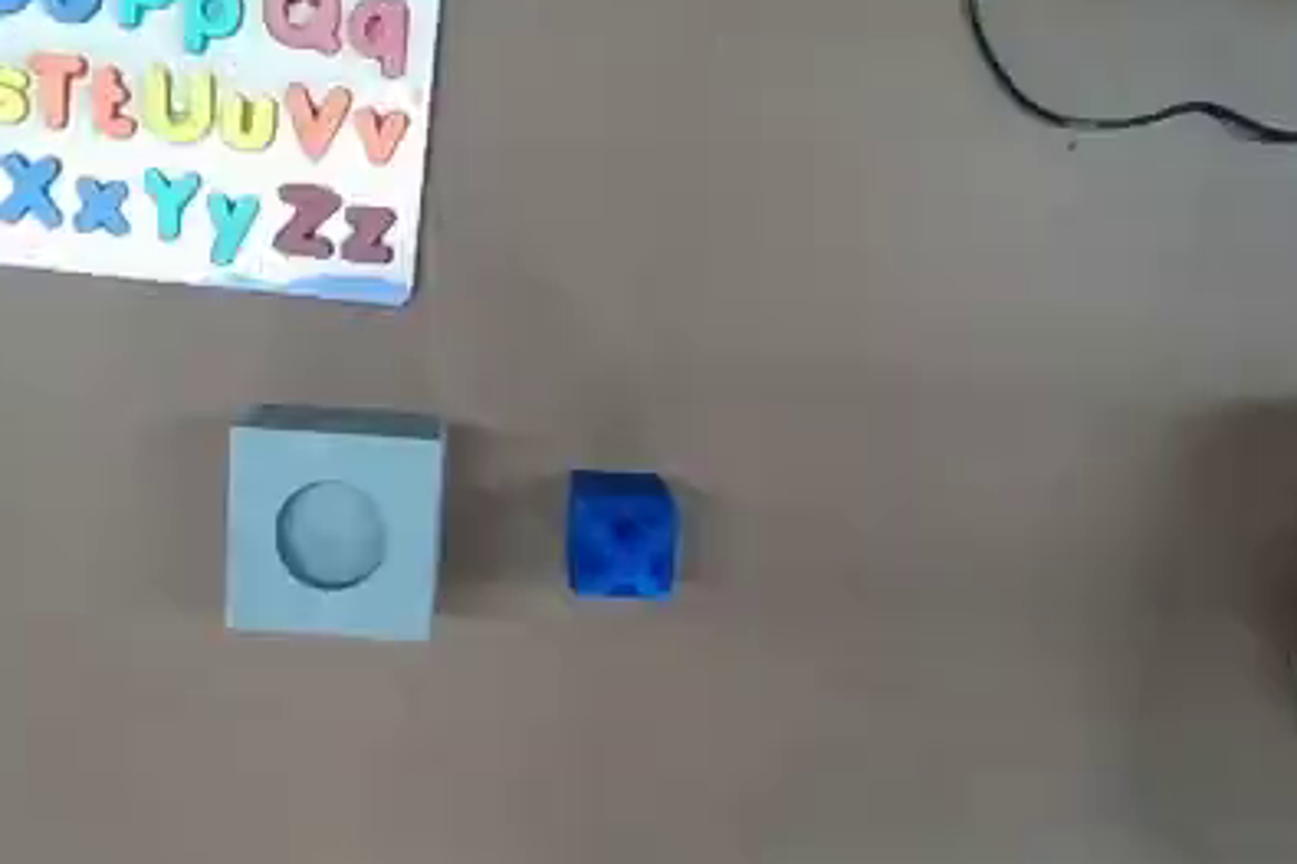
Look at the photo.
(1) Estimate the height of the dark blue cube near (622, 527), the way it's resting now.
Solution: Its top is 3 inches up.
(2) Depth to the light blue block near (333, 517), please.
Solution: 22 inches or so.
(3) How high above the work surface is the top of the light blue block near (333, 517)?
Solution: It reaches 3 inches.
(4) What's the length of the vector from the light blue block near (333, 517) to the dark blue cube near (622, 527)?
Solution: Close to 5 inches.
